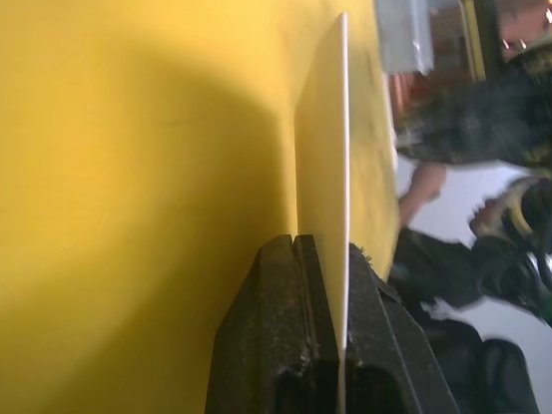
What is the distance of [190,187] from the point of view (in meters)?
0.083

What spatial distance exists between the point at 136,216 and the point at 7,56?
31 millimetres

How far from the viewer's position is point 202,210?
8.5 centimetres

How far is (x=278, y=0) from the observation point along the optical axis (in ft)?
0.475

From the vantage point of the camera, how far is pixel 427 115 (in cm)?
13.6

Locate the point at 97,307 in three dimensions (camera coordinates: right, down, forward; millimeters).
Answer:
(-29, 16, 62)

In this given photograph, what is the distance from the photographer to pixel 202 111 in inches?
3.56

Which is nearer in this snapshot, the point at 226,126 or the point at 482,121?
the point at 226,126

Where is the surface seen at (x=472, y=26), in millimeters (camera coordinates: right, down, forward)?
(84, -77, 169)

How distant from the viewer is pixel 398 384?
0.054 metres

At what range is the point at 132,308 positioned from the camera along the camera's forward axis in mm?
67

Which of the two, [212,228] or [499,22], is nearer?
[212,228]

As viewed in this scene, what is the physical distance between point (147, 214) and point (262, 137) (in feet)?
0.176

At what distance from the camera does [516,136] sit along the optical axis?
0.498 ft

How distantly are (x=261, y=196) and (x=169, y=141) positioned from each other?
0.122ft

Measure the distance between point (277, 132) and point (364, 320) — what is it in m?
0.080

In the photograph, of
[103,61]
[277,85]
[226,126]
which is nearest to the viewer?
[103,61]

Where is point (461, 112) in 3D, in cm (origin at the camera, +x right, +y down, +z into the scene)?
(6.5, -3.3, 13.9)

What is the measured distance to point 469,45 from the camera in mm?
169

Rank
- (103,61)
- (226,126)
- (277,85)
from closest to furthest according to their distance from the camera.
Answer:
(103,61)
(226,126)
(277,85)

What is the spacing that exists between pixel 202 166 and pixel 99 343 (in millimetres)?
42

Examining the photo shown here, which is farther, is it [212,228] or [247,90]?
[247,90]
